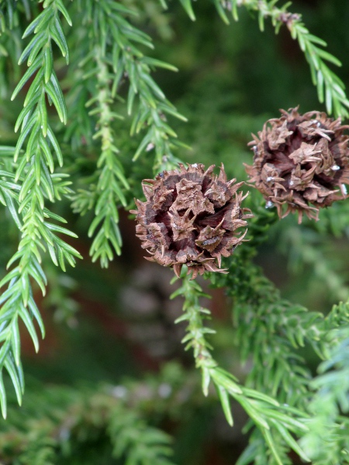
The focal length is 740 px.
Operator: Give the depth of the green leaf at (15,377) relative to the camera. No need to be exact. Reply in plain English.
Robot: The green leaf at (15,377) sits about 13 centimetres away.
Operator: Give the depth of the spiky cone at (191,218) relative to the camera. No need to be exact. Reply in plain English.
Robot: The spiky cone at (191,218) sits about 13 centimetres away.
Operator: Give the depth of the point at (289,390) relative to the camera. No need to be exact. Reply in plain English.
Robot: The point at (289,390) sits about 15 centimetres away.
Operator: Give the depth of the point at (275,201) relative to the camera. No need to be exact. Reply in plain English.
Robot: The point at (275,201) sits about 13 centimetres away.
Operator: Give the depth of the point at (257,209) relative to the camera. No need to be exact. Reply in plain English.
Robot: The point at (257,209) sits about 14 centimetres away.
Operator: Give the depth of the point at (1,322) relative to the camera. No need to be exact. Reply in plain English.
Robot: The point at (1,322) sits about 13 centimetres away.
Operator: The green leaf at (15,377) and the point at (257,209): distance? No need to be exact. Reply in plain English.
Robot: About 5 centimetres apart.
